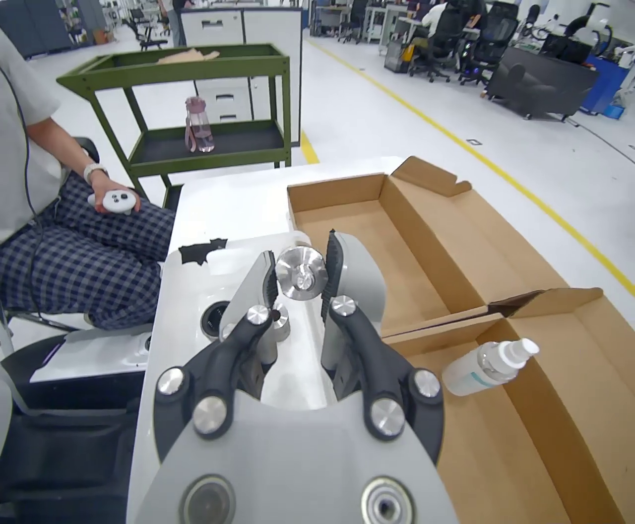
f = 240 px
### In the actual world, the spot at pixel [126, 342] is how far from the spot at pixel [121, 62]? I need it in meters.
1.080 m

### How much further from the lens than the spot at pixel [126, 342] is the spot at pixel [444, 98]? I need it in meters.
2.426 m

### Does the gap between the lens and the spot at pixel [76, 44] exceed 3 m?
yep

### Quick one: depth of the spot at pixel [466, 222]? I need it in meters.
0.491 m

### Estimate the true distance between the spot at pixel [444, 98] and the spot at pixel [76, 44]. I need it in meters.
6.815 m

